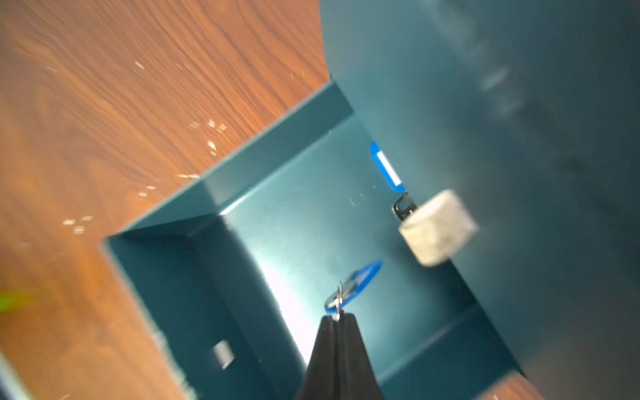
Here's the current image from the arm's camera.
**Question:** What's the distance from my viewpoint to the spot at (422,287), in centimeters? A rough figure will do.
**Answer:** 19

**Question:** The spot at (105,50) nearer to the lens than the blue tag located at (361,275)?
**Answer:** Nope.

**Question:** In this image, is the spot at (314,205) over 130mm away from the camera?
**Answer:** Yep.

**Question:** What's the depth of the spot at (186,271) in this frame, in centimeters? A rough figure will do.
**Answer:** 16

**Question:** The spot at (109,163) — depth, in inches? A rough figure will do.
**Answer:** 8

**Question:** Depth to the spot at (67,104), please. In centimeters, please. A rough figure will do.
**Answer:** 22

